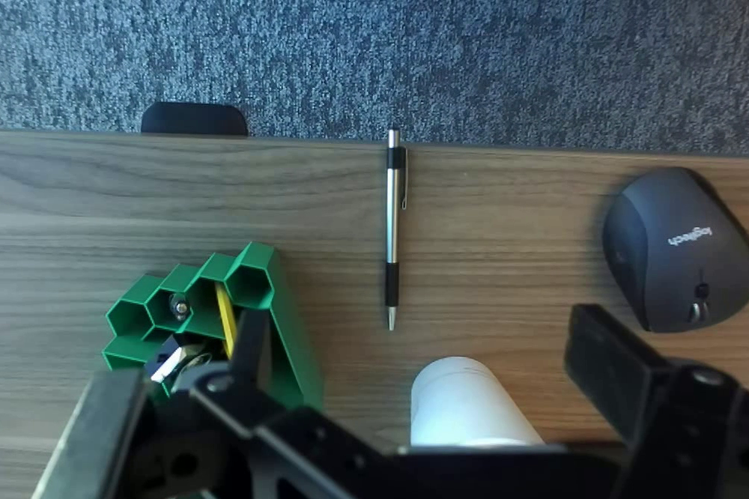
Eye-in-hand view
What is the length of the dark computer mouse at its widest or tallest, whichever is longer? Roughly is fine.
Looks like 95 millimetres.
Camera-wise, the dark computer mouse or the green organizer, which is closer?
The closer one is the dark computer mouse.
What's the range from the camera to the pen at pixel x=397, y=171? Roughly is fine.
Its depth is about 322 millimetres.
